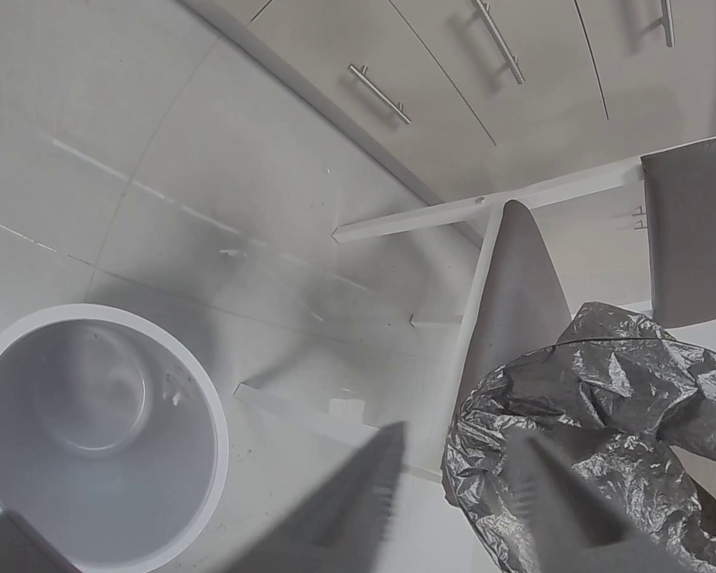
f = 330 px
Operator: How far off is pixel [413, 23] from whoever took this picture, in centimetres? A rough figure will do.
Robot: 38 centimetres
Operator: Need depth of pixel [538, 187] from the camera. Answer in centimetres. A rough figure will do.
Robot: 39 centimetres
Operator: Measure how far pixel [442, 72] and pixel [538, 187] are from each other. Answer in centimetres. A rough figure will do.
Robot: 25 centimetres
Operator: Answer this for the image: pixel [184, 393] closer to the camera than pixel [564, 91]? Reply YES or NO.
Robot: YES
